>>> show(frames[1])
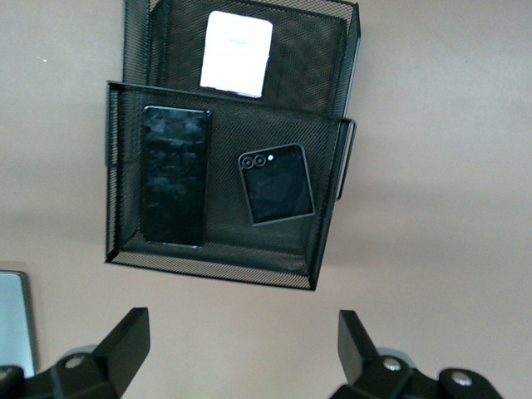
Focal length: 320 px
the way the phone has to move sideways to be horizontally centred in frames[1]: right.
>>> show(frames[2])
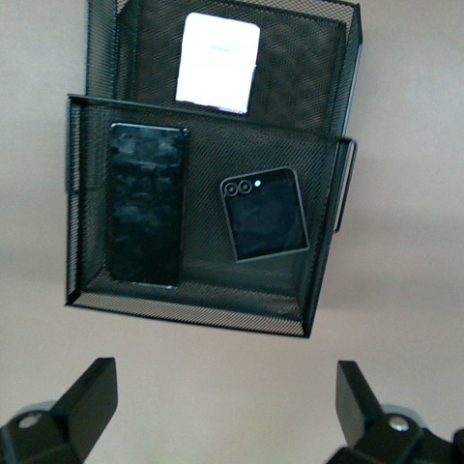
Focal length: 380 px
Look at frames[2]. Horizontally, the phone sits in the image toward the left.
